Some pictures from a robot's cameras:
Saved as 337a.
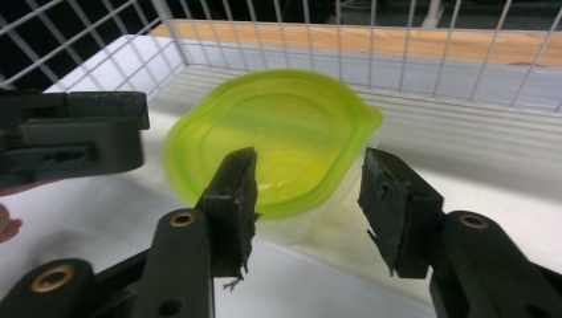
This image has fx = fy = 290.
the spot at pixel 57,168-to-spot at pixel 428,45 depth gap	210 mm
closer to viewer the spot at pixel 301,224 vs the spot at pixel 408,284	The spot at pixel 408,284
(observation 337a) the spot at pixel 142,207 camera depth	232 mm
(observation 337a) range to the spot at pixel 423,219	73 mm
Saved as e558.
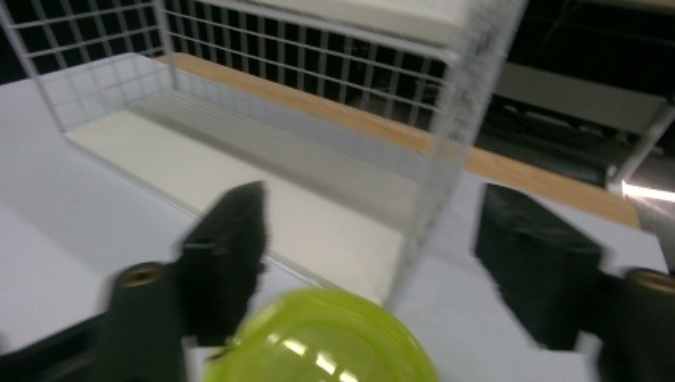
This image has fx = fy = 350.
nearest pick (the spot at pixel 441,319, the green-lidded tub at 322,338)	The green-lidded tub at 322,338
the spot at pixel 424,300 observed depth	266 mm
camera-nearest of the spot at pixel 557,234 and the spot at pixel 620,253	The spot at pixel 557,234
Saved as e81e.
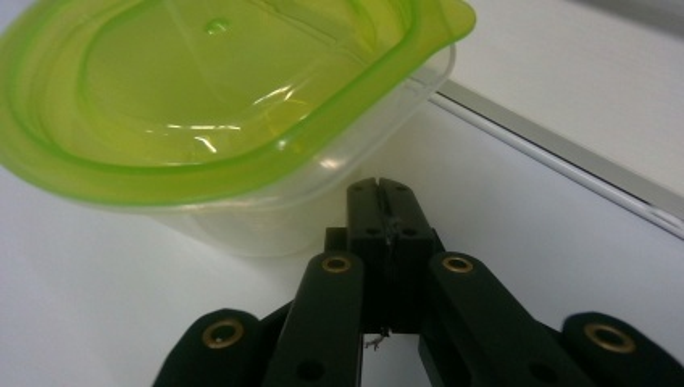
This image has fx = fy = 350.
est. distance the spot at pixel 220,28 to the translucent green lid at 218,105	60 mm
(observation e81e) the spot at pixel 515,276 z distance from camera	113 mm
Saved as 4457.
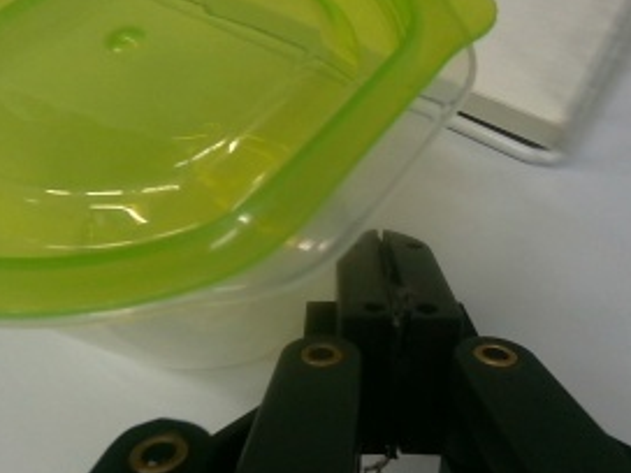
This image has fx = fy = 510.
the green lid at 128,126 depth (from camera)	155 mm
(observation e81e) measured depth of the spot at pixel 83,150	136 mm
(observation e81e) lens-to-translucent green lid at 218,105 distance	150 mm
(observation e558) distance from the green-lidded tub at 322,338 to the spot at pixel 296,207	149 mm
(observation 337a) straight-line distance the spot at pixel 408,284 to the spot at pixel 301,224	67 mm
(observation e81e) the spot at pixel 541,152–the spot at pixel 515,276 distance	51 mm
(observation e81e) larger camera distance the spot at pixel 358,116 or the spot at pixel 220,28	The spot at pixel 220,28
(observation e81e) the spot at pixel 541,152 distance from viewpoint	133 mm
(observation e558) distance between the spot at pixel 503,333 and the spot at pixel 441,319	45 mm
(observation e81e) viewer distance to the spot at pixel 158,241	124 mm
